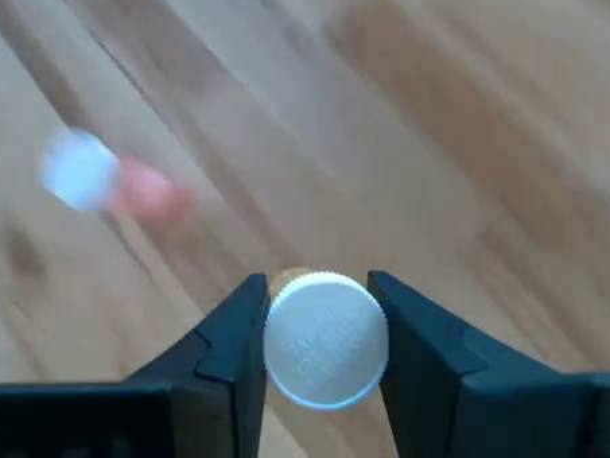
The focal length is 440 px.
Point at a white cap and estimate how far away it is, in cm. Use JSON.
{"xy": [326, 323], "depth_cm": 8.6}
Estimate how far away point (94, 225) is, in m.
0.229
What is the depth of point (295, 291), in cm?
8.7
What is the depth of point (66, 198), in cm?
16.5
